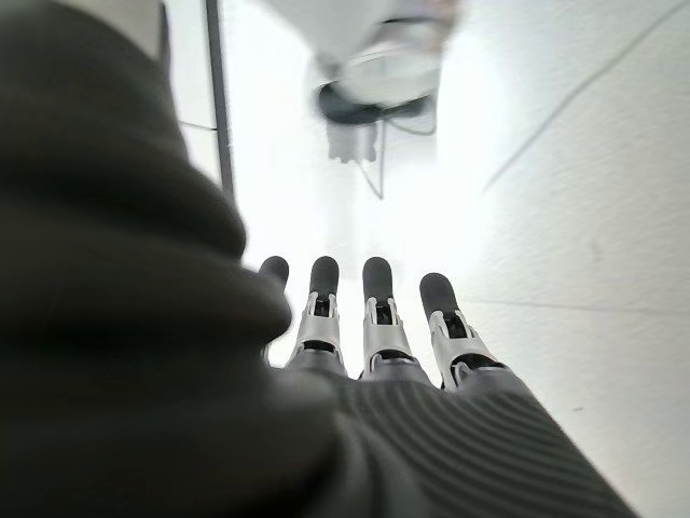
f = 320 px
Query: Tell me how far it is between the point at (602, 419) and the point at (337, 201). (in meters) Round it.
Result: ~0.61 m
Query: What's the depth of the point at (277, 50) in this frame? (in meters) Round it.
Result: ~0.54 m
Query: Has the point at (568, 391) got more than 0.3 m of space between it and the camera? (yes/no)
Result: yes
